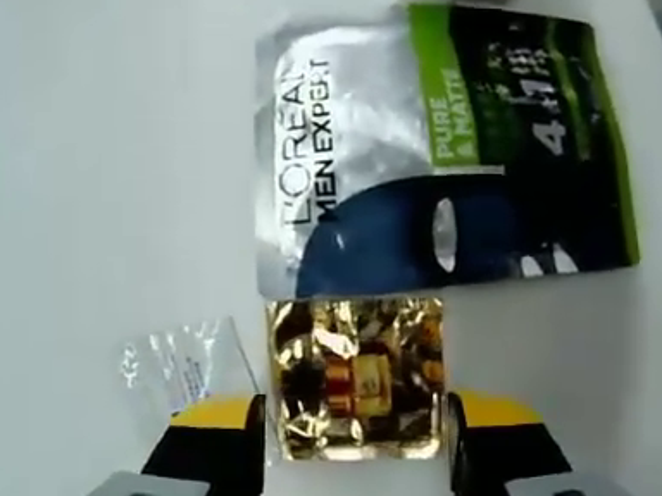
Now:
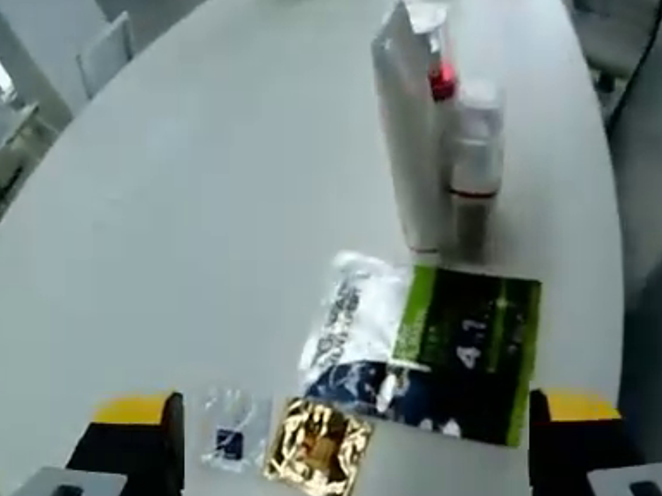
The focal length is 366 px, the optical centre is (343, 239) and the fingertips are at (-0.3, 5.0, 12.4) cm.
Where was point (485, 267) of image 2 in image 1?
[509, 2]
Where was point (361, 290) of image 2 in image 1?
[325, 64]
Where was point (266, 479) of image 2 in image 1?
[294, 463]
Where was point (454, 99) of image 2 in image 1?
out of view
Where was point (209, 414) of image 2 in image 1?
[142, 392]
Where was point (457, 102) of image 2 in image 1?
out of view
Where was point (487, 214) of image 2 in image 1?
out of view
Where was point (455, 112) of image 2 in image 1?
out of view
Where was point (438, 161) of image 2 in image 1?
out of view
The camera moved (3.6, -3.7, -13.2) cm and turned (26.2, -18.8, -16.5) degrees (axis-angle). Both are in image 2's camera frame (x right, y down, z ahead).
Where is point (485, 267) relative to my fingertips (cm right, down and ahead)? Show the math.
In image 1: (509, 2)
Lens distortion: too large to triangulate
Estimated depth ≈ 25.8 cm
Right of the camera ≈ 10.6 cm
Down from the camera ≈ 2.1 cm
Offset = (right, down, depth) - fingertips = (10.6, 2.1, 25.8) - (-0.3, 5.0, 12.4) = (10.9, -2.9, 13.4) cm
Between the fingers? no
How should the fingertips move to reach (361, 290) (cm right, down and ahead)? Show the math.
In image 1: (325, 64)
Lens distortion: significant, but it mostly cancels in the depth
With the camera's turn undone = (325, 64) rotated by (-26.2, 18.8, 16.5) degrees = (469, 257)
Disparity in x = 469 - 361 = 108 px
Pixels from centre = 469 - 343 = 126 px
Depth = (focal length × move right - pixels from centre × move ahead) / disparity = (366 × 3.6 - 126 × (-13.2)) / 108 = (1317.6 - (-1663.2)) / 108 = 2980.8 / 108 = 27.6 cm
Right of the camera = (x - centre x) × depth / focal length = (361 - 343) × 27.6 / 366 = 1.4 cm
Down from the camera = (y - centre y) × depth / focal length = (290 - 239) × 27.6 / 366 = 3.8 cm
Offset = (right, down, depth) - fingertips = (1.4, 3.8, 27.6) - (-0.3, 5.0, 12.4) = (1.7, -1.2, 15.2) cm
Between the fingers? no
